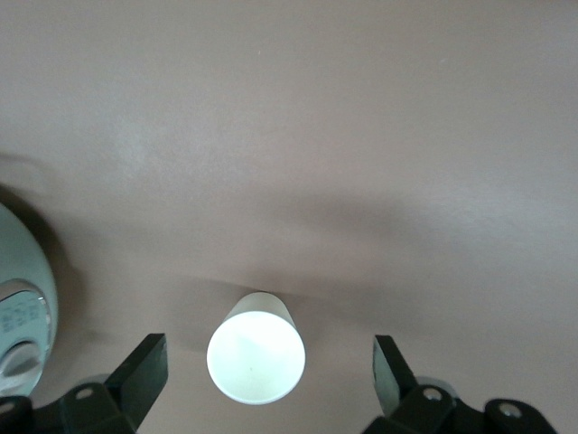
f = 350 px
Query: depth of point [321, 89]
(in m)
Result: approximately 0.331 metres
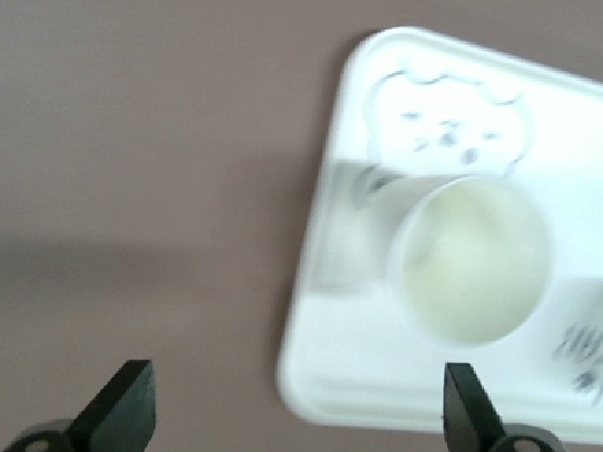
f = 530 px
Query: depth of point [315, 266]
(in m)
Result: approximately 0.287 metres
